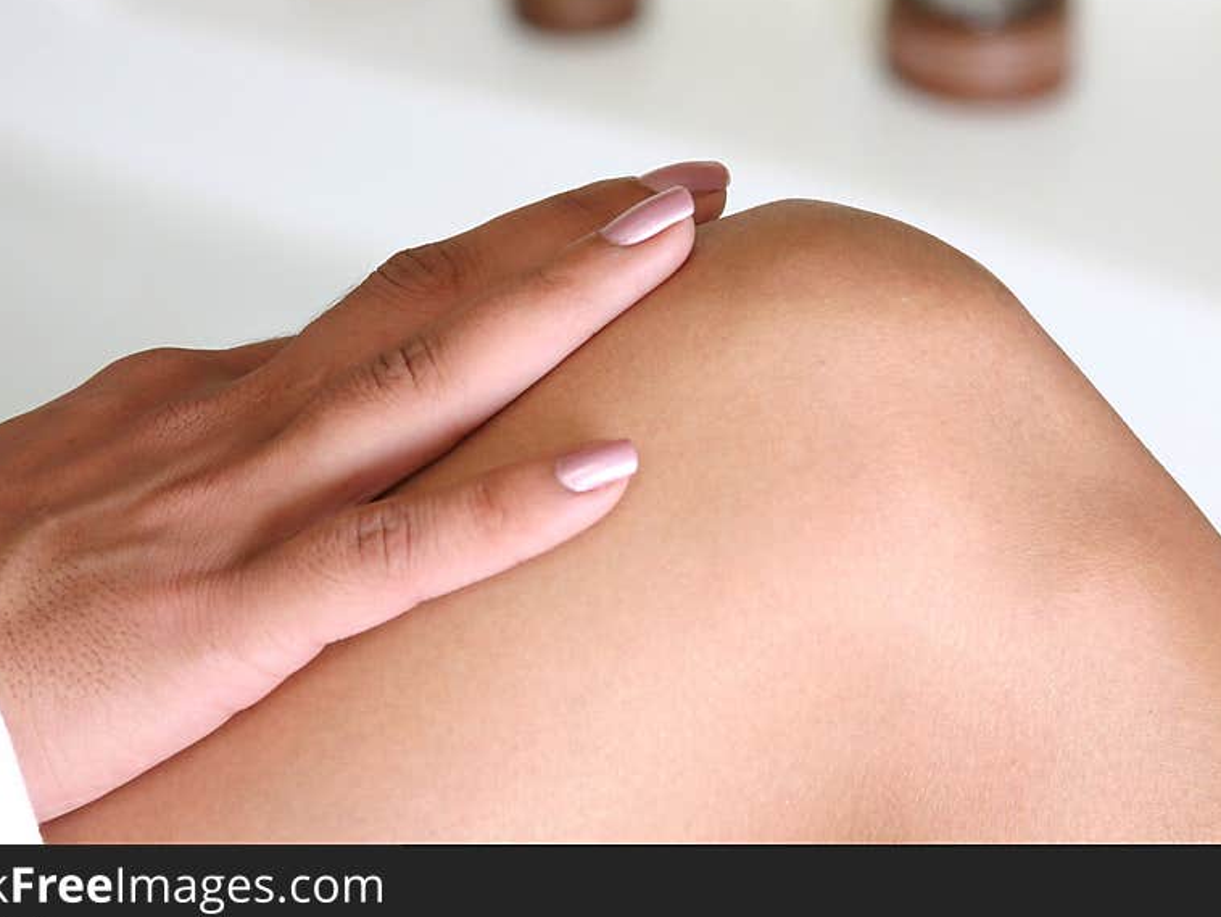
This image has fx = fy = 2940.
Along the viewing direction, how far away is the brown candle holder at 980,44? roughly 1032 mm
